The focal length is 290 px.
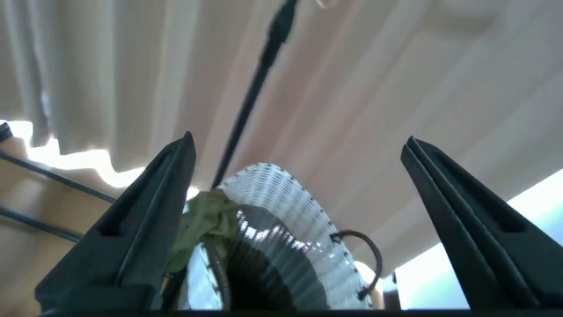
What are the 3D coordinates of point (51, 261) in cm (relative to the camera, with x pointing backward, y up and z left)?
(-77.4, -27.7, 62.1)

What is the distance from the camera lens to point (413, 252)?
1022 mm

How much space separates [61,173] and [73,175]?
3.5 centimetres

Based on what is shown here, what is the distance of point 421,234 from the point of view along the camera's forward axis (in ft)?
3.212

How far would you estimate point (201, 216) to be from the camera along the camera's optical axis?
45.4 centimetres

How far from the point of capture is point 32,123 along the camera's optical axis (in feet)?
2.982

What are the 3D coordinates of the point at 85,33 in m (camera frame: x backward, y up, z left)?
(-0.714, 0.317, 0.486)

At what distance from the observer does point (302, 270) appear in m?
0.739

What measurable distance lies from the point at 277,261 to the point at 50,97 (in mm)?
829

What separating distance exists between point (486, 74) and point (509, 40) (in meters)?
0.087

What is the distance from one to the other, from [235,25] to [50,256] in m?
0.789

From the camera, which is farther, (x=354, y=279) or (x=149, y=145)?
(x=149, y=145)

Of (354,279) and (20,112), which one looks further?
(20,112)

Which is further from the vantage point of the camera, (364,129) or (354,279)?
(364,129)

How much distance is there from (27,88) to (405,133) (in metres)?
1.126

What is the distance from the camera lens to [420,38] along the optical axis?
2.206ft

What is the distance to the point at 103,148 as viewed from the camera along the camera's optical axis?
3.242 ft

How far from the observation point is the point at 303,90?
30.87 inches

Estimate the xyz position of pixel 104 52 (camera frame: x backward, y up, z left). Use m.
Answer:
(-0.760, 0.287, 0.467)

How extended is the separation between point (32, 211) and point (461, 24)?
1.240m

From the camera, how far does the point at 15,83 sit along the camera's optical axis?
818 millimetres
